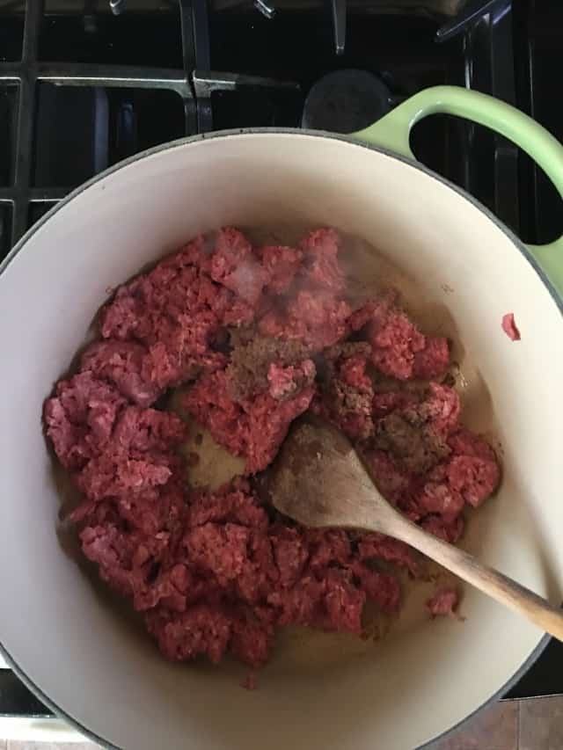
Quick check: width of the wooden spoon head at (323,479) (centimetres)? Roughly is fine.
5 cm
